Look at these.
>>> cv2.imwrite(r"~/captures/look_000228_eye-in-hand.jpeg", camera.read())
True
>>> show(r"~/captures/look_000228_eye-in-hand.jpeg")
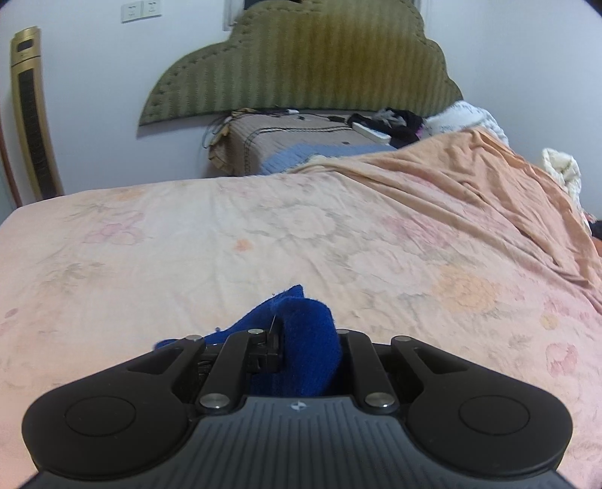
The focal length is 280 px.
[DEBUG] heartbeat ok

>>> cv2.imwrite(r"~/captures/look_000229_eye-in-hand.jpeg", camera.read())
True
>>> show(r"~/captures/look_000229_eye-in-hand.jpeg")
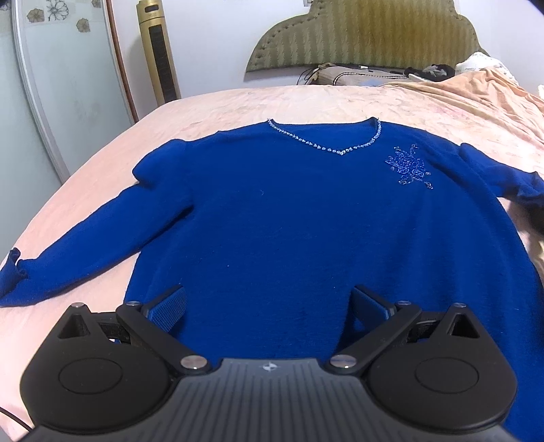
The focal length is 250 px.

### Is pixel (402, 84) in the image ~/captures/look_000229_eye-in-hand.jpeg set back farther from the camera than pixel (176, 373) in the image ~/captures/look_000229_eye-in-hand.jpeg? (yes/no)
yes

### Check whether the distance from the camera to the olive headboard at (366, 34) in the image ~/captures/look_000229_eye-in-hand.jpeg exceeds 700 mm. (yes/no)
yes

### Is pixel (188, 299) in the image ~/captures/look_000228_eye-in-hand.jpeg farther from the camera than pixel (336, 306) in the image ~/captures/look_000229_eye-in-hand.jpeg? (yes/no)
yes

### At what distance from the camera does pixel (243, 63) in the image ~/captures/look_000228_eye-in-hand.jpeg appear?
977 mm

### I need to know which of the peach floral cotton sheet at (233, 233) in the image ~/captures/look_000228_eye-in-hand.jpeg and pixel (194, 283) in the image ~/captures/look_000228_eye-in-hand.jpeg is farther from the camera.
the peach floral cotton sheet at (233, 233) in the image ~/captures/look_000228_eye-in-hand.jpeg

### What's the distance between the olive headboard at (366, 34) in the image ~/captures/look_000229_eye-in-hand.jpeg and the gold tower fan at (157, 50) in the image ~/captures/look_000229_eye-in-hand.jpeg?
1146 mm

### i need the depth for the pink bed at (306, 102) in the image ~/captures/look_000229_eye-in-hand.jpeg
516 mm

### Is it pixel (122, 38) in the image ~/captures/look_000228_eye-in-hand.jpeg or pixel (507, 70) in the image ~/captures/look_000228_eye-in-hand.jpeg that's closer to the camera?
pixel (122, 38) in the image ~/captures/look_000228_eye-in-hand.jpeg

